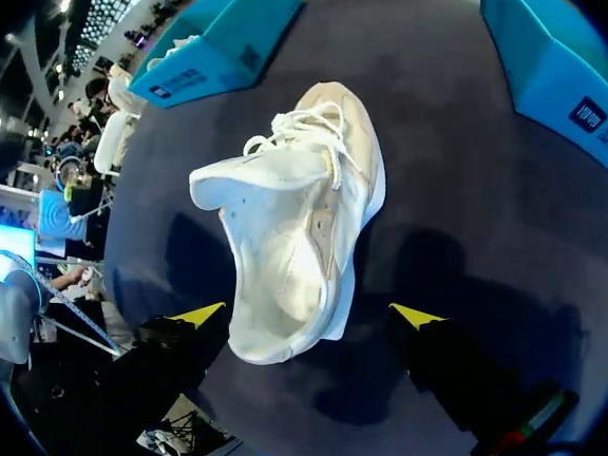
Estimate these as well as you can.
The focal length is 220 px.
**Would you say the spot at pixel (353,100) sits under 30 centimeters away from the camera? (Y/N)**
Y.

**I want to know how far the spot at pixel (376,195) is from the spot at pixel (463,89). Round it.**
Roughly 20 centimeters.

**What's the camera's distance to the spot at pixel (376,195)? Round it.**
Approximately 21 centimeters.

